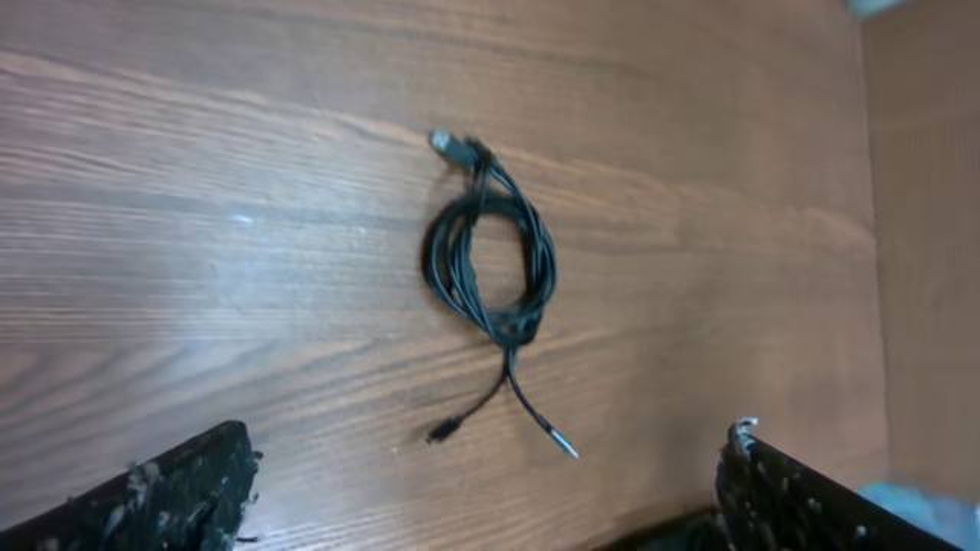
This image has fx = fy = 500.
Going 300 mm along the direction the fingers point: short of the small plug at [447, 427] still?
Answer: Nope
Does the small plug at [447, 427] lie left or right of the jaws? Tell me briefly.
Answer: Looks like left.
